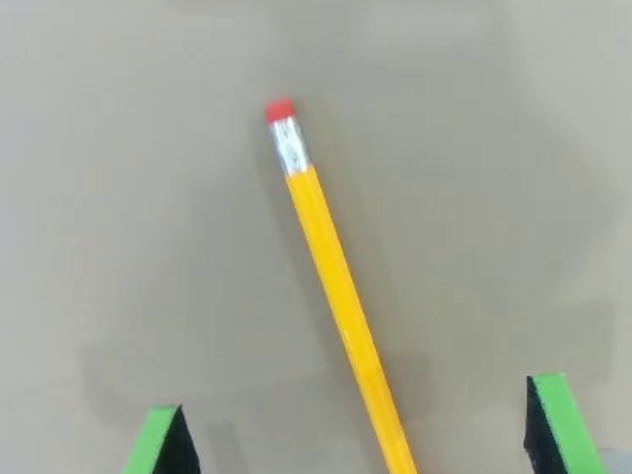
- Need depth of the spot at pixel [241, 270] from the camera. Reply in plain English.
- About 166 mm from the camera.
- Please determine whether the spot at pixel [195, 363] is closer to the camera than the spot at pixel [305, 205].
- No
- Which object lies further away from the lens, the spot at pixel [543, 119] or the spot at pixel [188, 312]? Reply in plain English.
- The spot at pixel [188, 312], by depth.
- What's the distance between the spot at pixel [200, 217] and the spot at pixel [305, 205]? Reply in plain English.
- Around 31 mm, point to point.
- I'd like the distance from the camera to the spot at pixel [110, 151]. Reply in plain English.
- Roughly 160 mm.
